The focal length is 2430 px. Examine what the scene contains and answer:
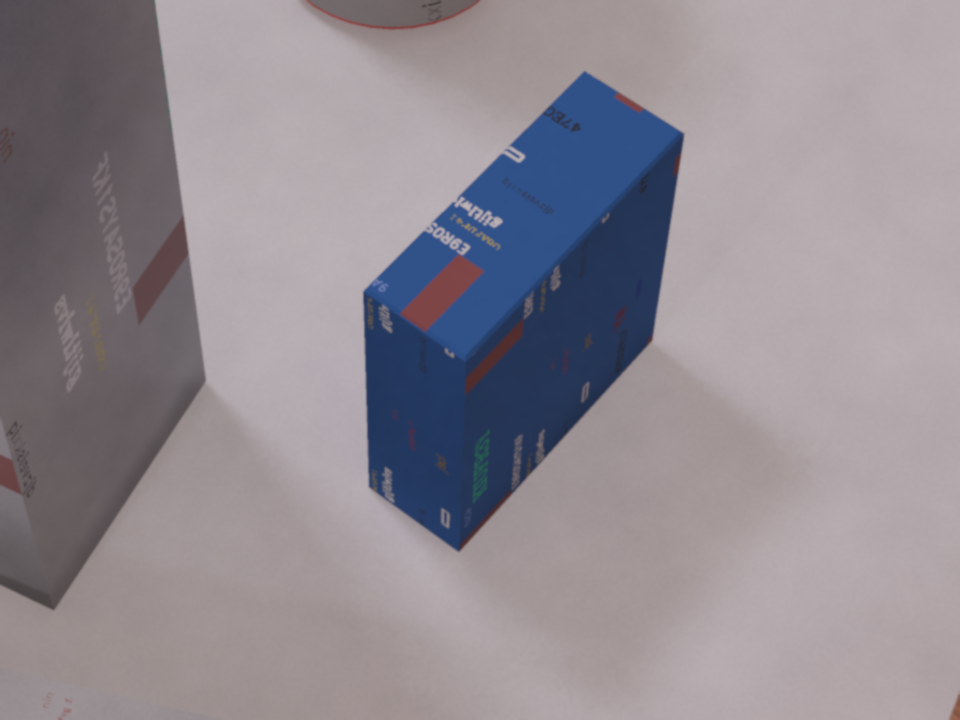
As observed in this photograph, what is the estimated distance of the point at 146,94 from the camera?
19.30 inches

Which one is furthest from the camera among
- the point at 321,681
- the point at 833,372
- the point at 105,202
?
the point at 833,372

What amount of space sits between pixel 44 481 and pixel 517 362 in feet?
0.345

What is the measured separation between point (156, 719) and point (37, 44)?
0.160 m

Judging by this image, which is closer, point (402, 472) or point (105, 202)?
point (105, 202)

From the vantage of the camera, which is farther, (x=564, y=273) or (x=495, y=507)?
(x=495, y=507)

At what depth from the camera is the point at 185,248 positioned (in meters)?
0.545

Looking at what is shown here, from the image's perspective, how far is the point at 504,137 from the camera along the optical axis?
0.638 meters

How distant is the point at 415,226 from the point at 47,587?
5.45 inches

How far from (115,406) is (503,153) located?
0.104 meters

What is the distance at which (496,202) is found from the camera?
1.710 feet

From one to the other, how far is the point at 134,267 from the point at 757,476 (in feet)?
0.532

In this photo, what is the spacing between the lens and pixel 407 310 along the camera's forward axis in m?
0.506

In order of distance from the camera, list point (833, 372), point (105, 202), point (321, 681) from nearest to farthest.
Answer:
point (105, 202), point (321, 681), point (833, 372)

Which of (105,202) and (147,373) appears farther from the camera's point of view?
(147,373)

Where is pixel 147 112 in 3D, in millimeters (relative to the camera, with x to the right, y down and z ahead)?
(-68, -50, 494)

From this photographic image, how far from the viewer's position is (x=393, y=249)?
618mm

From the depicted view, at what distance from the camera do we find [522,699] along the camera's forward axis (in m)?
0.553

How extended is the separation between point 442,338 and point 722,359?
12.1 centimetres

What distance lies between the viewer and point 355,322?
1.989ft

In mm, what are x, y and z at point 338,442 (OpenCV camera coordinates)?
(-34, 20, 587)

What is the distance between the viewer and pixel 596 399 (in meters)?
0.593

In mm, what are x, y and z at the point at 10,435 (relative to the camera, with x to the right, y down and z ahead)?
(-96, 15, 496)
